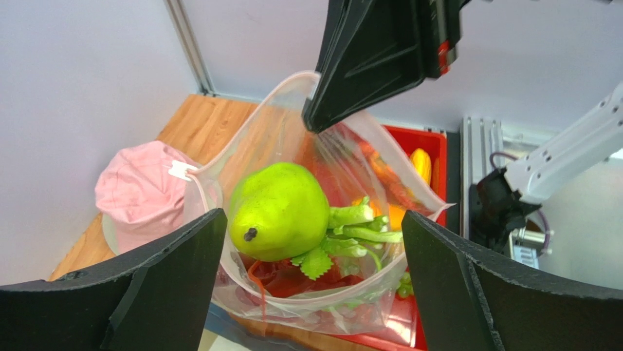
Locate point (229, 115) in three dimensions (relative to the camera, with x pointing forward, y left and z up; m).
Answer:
(0.839, 0.230, 0.167)

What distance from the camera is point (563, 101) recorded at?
69.8 centimetres

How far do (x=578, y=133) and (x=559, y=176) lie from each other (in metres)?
0.063

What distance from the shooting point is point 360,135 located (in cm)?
21.5

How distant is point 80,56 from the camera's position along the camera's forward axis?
0.566 meters

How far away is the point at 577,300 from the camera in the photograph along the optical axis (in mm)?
51

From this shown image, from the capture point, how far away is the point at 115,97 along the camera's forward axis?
0.658 meters

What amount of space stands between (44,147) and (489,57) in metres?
0.870

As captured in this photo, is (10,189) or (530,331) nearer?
(530,331)

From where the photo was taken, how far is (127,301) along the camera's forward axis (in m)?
0.071

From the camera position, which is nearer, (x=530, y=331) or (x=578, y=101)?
(x=530, y=331)

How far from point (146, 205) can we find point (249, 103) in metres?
0.412

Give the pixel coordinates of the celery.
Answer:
[357,216]

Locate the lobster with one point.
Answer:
[282,279]

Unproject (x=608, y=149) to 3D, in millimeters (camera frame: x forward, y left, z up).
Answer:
(396, -371, 36)

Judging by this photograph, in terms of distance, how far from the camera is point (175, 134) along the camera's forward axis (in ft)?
2.633

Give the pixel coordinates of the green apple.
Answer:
[278,212]

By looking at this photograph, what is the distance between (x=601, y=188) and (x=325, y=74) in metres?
0.763

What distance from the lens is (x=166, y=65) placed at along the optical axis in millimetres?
783

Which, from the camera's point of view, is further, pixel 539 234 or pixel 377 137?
pixel 539 234
